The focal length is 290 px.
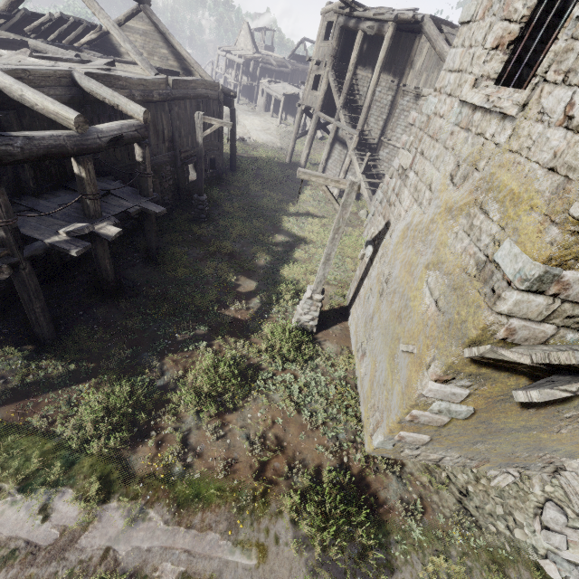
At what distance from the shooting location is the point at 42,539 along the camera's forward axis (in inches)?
192

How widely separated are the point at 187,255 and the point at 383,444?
1008 cm

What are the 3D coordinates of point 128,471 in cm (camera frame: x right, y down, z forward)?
(-327, 371, 589)

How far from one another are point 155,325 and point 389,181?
1125 cm

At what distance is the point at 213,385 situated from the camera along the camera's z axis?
25.6ft

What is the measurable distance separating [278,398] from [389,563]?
3856 mm

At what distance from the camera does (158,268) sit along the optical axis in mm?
11383

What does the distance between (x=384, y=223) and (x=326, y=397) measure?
17.5ft

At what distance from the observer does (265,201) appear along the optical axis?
1764cm

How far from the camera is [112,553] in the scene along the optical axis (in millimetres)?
4875

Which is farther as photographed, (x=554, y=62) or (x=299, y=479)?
(x=299, y=479)

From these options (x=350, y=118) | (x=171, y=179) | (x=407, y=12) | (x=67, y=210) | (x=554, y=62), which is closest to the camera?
(x=554, y=62)

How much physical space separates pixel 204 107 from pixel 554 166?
54.8 ft

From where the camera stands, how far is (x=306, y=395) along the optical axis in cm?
775

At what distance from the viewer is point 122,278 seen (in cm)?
1060

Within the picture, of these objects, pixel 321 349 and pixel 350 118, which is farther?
pixel 350 118

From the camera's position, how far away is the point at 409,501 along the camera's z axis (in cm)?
621

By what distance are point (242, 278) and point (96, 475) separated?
7729 millimetres

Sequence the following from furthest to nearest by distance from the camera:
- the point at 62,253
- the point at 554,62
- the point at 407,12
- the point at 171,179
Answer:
the point at 407,12 → the point at 171,179 → the point at 62,253 → the point at 554,62

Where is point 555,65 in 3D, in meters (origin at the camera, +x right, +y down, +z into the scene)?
(3.38, -2.84, 3.67)

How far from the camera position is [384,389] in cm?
658

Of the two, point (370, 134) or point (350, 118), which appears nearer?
point (370, 134)

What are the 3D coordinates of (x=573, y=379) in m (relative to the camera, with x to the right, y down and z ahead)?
(3.03, 0.96, 3.09)
